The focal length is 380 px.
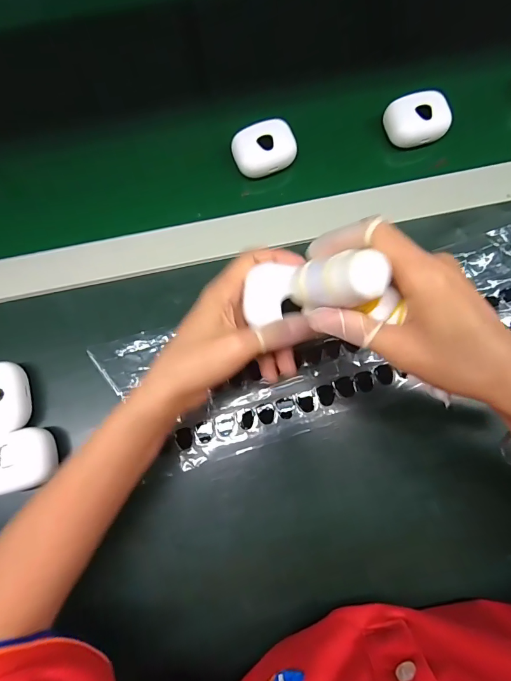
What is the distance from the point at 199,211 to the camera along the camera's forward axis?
1028mm

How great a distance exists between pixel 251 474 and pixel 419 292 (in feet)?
0.67

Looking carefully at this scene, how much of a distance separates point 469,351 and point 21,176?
888 mm

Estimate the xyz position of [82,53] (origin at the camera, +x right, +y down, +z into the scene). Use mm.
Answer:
(-343, -570, 751)

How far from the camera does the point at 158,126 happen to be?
0.90 metres

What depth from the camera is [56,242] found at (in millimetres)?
855

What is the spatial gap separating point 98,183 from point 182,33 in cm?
36.2

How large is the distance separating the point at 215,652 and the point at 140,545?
0.09 m

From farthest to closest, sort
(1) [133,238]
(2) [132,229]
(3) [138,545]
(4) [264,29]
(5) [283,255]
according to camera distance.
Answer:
1. (2) [132,229]
2. (4) [264,29]
3. (1) [133,238]
4. (3) [138,545]
5. (5) [283,255]

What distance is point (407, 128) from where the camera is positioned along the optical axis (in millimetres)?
367

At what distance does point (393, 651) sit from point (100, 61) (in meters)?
1.02

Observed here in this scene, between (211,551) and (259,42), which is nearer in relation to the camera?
(211,551)

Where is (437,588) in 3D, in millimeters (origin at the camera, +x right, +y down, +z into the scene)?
(139, 189, 288)

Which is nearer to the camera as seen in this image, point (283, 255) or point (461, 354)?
point (461, 354)

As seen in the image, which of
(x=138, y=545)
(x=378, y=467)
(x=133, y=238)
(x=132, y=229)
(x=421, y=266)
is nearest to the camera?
(x=421, y=266)

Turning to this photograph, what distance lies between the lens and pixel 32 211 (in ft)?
2.62

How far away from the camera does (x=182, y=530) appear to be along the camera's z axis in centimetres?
30.0

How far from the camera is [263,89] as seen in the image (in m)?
0.87

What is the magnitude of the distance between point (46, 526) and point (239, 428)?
0.501 feet

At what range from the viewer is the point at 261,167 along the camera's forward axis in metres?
0.36

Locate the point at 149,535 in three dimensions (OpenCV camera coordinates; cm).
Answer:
(-8.4, 15.3, 29.5)

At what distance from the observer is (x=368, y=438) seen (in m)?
0.33

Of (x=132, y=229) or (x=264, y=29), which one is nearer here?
(x=264, y=29)
